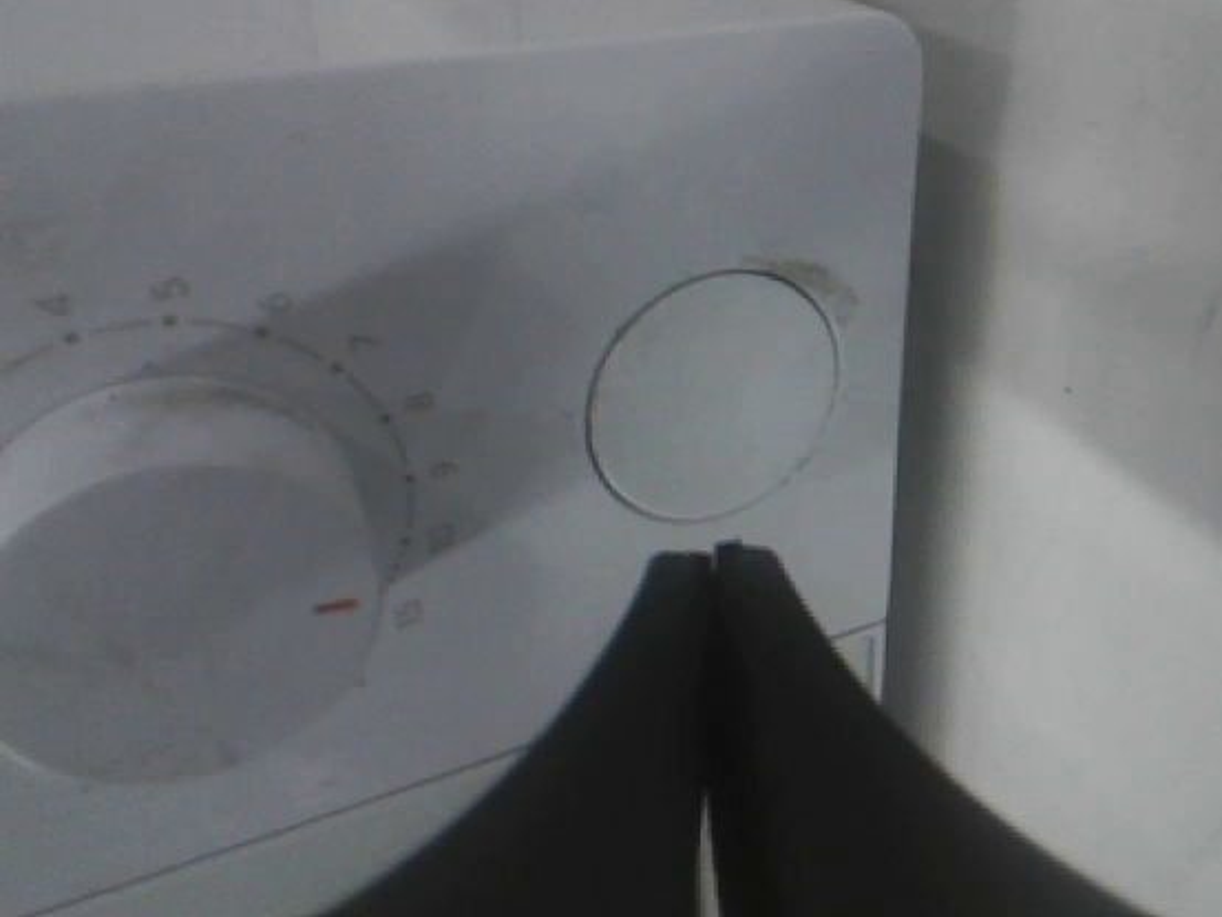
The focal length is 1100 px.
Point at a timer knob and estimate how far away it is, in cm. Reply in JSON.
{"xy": [180, 588], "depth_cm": 10.1}
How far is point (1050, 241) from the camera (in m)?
0.145
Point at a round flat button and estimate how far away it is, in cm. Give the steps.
Pixel: (712, 394)
Edges: (613, 496), (812, 298)
Apparent size = √((812 − 613)² + (496 − 298)²) = 281 px
Real size ≈ 3.5 cm
Distance = focal length × real size / apparent size = 1100 × 3.5 / 281 = 13.7 cm
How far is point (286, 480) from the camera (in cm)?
10.3
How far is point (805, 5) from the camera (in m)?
0.136
